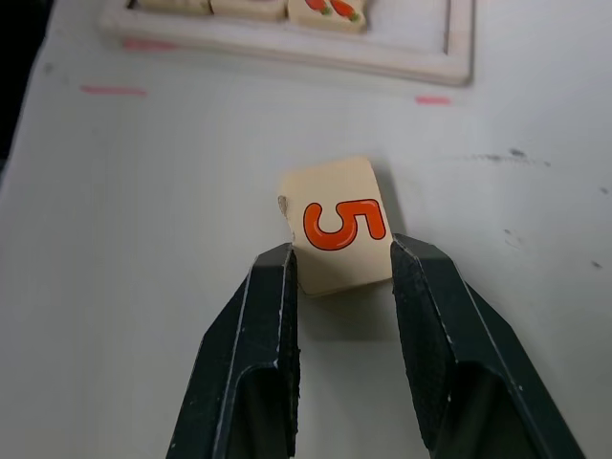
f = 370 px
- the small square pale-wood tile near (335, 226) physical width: 2.7 centimeters
